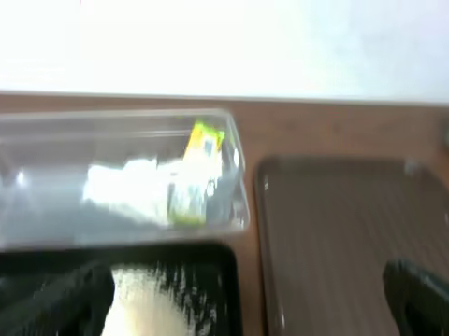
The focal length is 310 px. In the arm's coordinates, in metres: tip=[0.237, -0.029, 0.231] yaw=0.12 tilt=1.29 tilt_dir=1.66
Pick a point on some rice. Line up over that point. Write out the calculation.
Rice: at (152, 303)
Spot straight below the gripper: below the image
Gap right in the image ≈ -0.073 m
Gap up in the image ≈ 0.092 m
Image right, in the arm's axes = (cos(yaw), sin(yaw)) = (cos(0.12), sin(0.12)) = (0.993, 0.120)
Image up, in the arm's axes = (-sin(yaw), cos(yaw)) = (-0.120, 0.993)
Move = gap right × image right + gap up × image up = -0.073 × (0.993, 0.120) + 0.092 × (-0.120, 0.993) = (-0.084, 0.083) m
Target = tip + move = (0.237, -0.029) + (-0.084, 0.083) = (0.153, 0.054) m
Length of the move = √((-0.084)² + 0.083²) = 0.118 m
Lined up before the move (within 0.02 m)? 0.118 ≥ 0.02, so no
